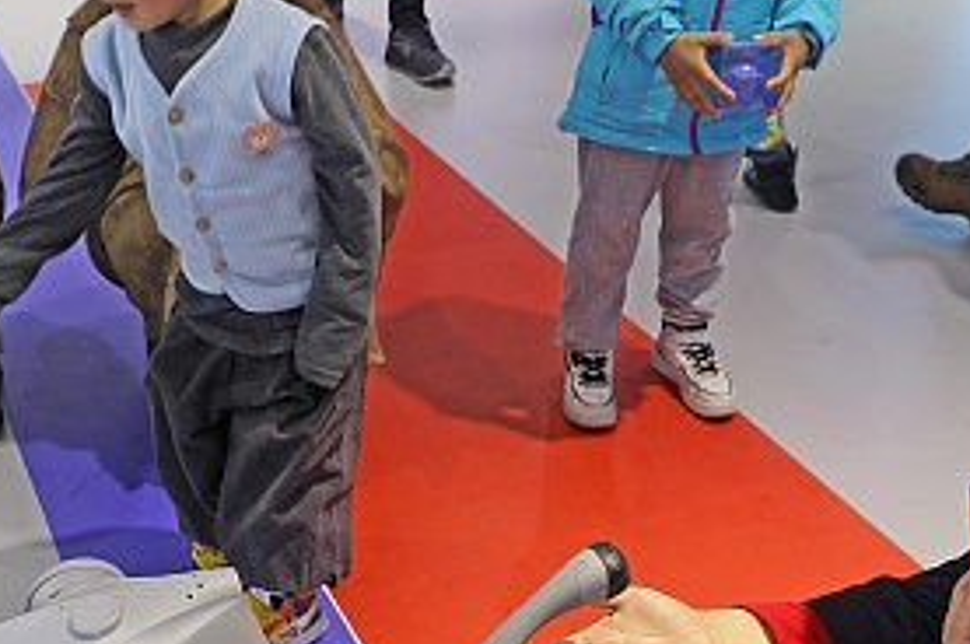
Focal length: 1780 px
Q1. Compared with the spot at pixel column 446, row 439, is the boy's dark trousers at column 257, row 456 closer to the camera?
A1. yes

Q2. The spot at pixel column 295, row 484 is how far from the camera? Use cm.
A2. 198.0 cm

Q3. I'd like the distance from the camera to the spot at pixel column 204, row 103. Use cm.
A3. 173.3 cm

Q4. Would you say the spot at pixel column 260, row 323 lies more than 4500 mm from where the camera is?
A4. no

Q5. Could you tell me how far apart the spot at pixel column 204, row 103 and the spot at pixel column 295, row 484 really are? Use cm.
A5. 44.2 cm

